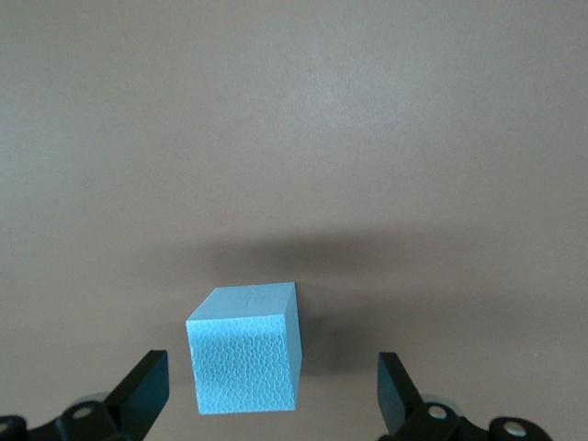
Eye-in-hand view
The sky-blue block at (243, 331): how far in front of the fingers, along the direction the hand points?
15 millimetres.
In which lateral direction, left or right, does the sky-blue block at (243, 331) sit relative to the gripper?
Left.
